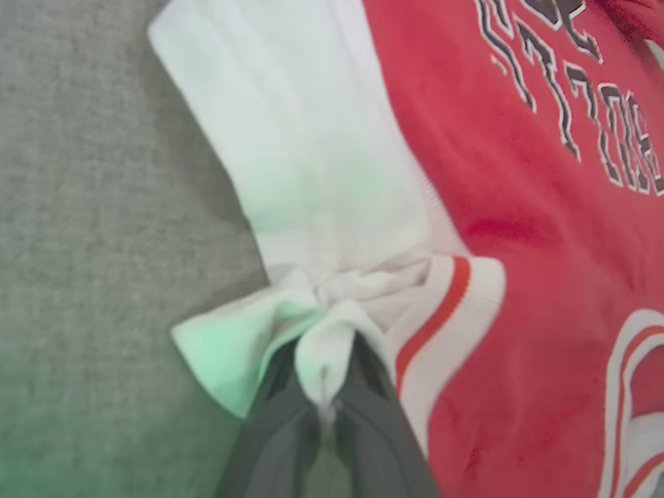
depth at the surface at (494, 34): 20 cm
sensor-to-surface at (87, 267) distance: 8 cm
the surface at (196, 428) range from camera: 9 cm
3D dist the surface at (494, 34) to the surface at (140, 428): 19 cm
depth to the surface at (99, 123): 9 cm
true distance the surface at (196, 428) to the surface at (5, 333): 4 cm
